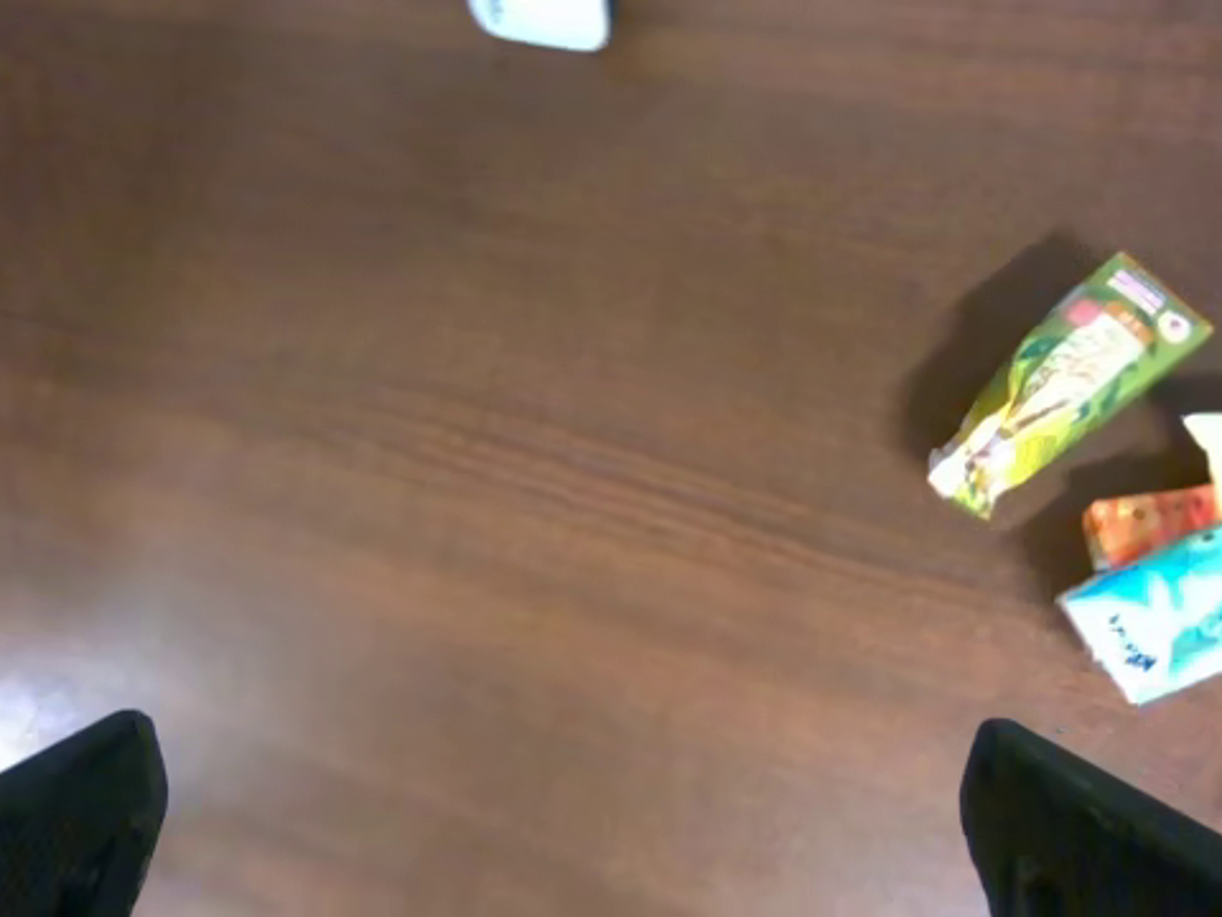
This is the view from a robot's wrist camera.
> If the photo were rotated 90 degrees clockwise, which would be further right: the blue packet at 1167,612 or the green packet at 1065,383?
The green packet.
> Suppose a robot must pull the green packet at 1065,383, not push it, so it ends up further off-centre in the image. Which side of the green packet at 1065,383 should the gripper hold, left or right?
Right.
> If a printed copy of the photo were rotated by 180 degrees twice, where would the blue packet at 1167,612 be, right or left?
Right.
